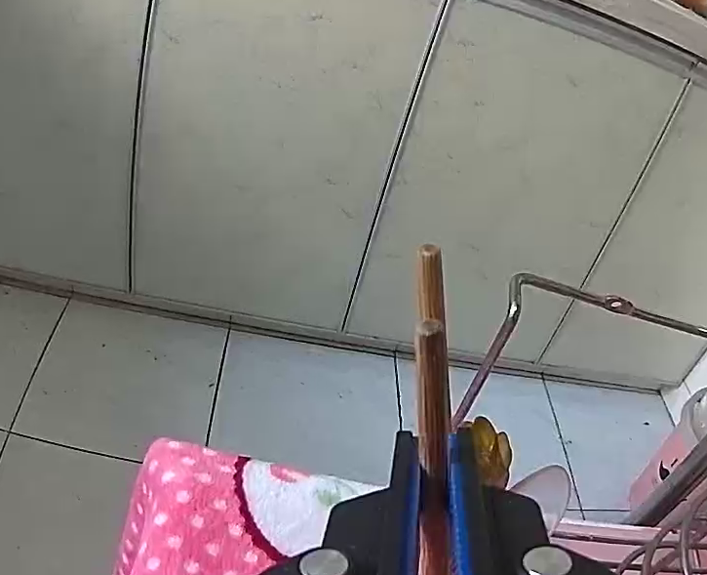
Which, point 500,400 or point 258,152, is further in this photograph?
point 500,400

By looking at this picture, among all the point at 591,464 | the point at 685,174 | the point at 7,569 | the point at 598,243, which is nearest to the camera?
the point at 7,569

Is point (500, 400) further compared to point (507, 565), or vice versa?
point (500, 400)

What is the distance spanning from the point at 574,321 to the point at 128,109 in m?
0.869

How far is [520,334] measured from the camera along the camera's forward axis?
110.9cm

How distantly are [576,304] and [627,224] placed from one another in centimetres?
19.1

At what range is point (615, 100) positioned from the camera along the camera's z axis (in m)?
0.800

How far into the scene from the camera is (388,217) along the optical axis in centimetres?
94.6

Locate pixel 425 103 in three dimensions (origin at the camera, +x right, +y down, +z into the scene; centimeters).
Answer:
(9.8, -26.2, 82.3)

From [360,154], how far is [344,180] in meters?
0.049

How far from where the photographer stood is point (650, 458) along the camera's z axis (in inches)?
43.58

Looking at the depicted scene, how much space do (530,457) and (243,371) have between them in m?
0.554

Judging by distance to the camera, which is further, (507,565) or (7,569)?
(7,569)

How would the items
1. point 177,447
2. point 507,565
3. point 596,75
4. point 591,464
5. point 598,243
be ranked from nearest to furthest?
point 507,565
point 177,447
point 596,75
point 598,243
point 591,464

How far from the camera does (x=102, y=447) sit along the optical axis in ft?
2.818

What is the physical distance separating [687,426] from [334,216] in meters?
0.697

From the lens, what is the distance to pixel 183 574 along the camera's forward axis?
28.9cm

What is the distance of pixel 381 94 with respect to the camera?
2.670 ft

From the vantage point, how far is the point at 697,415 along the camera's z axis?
891mm

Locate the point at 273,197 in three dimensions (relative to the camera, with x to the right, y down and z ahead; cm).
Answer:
(-12.6, -13.9, 92.4)

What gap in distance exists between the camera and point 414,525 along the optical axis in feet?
0.298

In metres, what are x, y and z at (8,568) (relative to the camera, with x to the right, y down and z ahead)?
(-0.489, 0.375, 0.661)

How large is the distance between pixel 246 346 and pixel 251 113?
17.66 inches
